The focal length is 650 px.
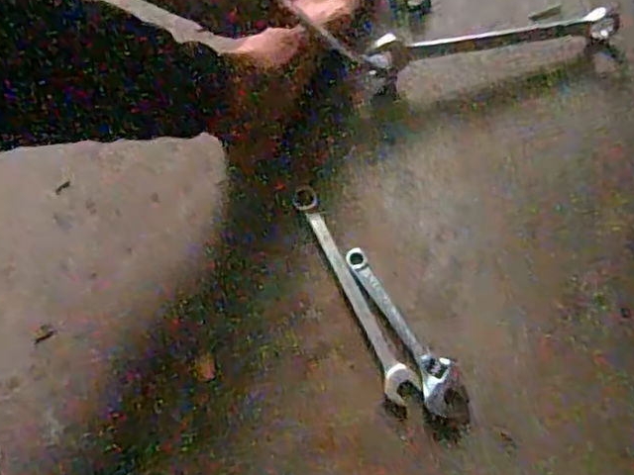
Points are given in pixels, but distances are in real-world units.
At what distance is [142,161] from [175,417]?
23.2 cm

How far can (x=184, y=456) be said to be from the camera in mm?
506

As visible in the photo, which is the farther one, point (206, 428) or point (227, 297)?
point (227, 297)

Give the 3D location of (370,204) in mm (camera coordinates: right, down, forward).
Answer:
(48, -30, 589)

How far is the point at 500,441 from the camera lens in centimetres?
49.6

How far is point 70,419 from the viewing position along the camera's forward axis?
1.699 ft

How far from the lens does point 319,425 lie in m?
0.521

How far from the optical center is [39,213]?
0.579m

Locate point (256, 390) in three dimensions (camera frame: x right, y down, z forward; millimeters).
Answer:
(-50, 124, 540)

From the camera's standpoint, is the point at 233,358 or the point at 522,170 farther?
the point at 522,170

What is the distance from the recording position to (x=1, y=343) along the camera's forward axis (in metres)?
0.537

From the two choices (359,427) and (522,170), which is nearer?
(359,427)

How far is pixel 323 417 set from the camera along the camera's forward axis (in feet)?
1.722

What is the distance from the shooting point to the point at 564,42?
636mm

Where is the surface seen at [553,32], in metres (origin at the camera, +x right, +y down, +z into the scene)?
(0.231, -0.201, 0.635)

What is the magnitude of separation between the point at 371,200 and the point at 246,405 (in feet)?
0.677

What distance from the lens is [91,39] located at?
0.394m

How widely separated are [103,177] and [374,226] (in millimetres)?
252

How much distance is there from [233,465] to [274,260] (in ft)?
0.567

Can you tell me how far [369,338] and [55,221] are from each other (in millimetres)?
295

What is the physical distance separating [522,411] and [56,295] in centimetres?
39.0
